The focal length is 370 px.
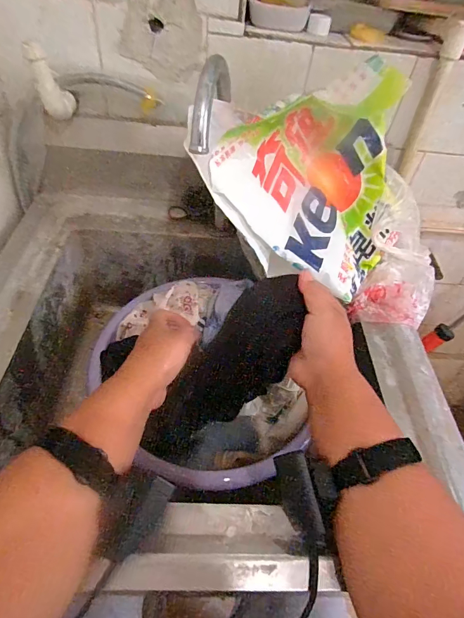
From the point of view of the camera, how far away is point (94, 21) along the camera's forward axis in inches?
19.87

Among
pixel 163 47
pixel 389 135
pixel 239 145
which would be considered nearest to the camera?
pixel 239 145

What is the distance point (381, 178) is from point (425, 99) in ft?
0.471

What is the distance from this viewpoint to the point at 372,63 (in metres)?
0.472

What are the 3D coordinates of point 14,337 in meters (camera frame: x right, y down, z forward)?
(-0.264, 0.035, 0.453)

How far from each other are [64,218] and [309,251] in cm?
39.8

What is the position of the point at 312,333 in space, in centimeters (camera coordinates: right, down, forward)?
(8.1, 2.5, 37.6)

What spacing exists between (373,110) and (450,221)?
0.345 meters

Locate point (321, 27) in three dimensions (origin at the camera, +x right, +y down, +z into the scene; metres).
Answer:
(0.127, -0.398, 0.527)

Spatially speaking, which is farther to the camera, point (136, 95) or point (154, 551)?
point (136, 95)

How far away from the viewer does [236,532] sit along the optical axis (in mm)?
339

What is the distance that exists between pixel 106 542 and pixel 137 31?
0.611 m

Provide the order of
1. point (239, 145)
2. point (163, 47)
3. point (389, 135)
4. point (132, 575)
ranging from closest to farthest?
point (132, 575) < point (239, 145) < point (163, 47) < point (389, 135)

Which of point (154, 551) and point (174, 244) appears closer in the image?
point (154, 551)

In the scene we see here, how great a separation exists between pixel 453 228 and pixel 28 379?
782 mm

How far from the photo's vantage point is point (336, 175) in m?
0.540

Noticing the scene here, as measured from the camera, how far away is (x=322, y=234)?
522 millimetres

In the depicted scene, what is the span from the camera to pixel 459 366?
1.081 metres

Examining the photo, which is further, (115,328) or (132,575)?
(115,328)

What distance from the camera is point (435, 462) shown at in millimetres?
393

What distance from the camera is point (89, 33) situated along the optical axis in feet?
1.685

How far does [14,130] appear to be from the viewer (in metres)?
0.564

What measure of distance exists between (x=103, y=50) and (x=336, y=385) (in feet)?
1.804
